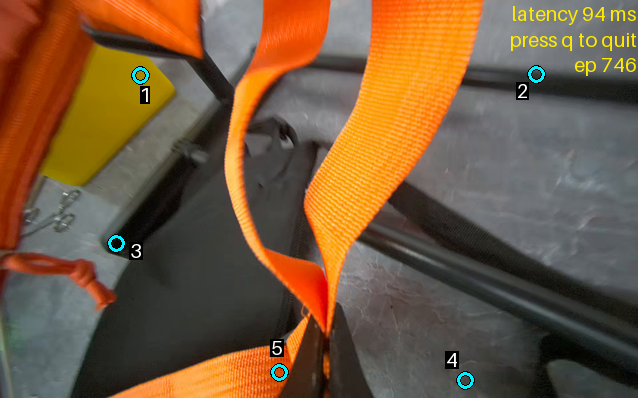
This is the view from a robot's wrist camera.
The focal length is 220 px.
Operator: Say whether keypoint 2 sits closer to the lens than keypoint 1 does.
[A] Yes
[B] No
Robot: A
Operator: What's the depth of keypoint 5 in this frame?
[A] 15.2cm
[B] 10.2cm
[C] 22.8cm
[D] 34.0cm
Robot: B
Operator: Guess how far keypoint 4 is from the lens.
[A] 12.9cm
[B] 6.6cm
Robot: A
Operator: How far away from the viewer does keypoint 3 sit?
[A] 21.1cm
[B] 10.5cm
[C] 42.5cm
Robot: A
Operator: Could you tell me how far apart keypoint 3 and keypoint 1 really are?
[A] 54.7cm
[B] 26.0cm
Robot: B
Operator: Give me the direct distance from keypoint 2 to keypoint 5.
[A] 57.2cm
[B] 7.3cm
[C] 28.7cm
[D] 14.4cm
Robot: C
